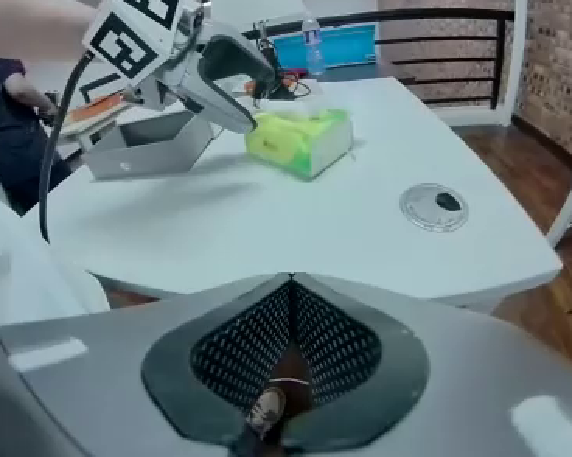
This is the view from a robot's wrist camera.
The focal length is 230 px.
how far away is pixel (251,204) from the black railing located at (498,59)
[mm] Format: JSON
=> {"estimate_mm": 2442}
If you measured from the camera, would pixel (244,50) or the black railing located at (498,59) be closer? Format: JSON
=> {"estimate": "pixel (244,50)"}
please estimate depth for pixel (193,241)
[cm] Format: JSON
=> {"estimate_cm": 24.6}
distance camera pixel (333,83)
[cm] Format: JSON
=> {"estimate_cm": 56.9}
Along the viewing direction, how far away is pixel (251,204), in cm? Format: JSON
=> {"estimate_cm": 27.0}
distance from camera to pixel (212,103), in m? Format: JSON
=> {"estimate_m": 0.202}
